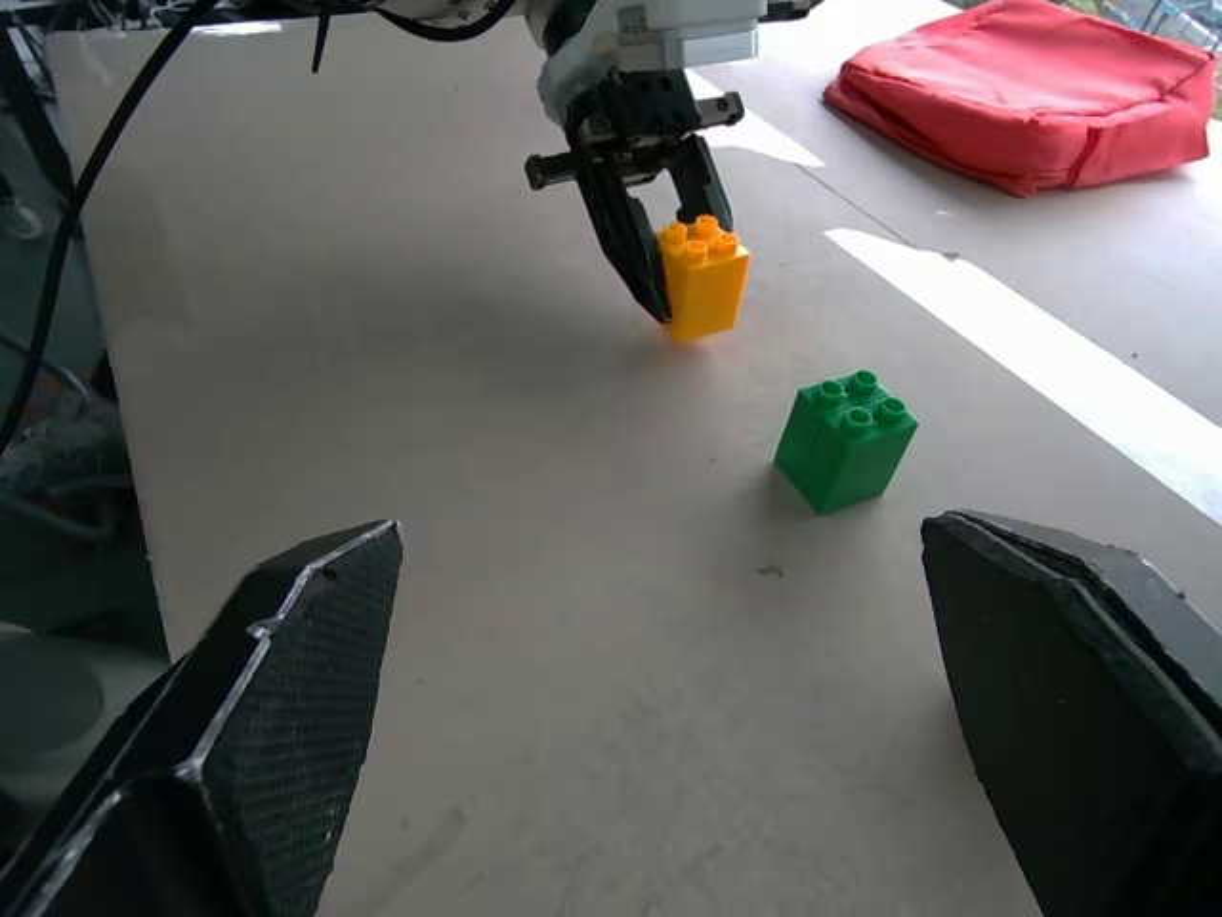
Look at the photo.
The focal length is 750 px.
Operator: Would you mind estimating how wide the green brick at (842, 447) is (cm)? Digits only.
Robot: 4.6
